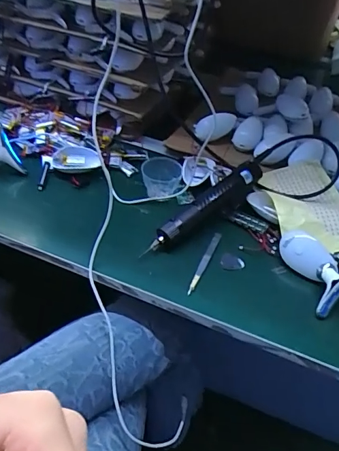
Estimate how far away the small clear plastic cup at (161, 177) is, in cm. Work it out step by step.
Edges: (141, 175), (182, 175)
Real span across the line of sight ≈ 6.5 cm
Span in pixels = 182 − 141 = 41 px
Focal length ≈ 410 px
Depth = focal length × real span ÷ span in pixels = 410 × 6.5 ÷ 41 = 65.0 cm
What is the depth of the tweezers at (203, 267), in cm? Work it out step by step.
Edges: (219, 233), (188, 294)
Real span across the line of sight ≈ 9.6 cm
Span in pixels = √((219 − 188)² + (294 − 233)²) = 68 px
Depth = focal length × real span ÷ span in pixels = 410 × 9.6 ÷ 68 = 57.9 cm
